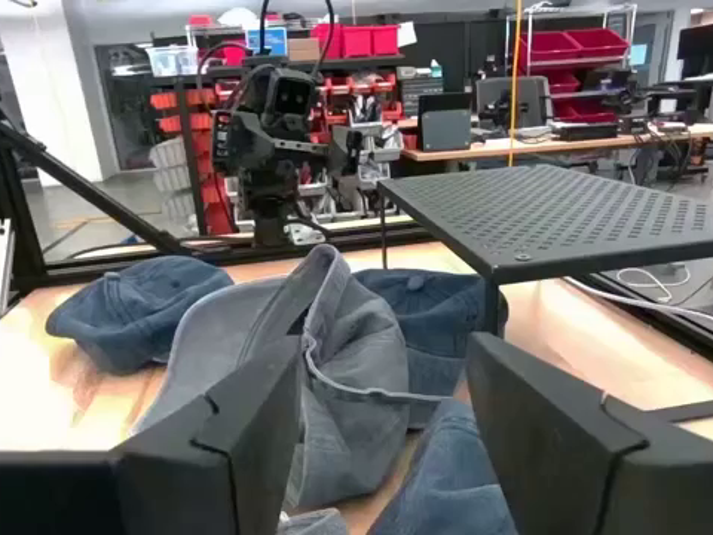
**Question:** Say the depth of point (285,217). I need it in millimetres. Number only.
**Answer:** 753

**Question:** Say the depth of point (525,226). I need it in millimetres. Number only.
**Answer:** 357

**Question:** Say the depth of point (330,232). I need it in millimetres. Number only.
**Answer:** 813

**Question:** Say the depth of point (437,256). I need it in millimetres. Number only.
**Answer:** 725

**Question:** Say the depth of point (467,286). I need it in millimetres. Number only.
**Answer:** 475

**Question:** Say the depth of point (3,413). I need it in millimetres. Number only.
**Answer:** 400

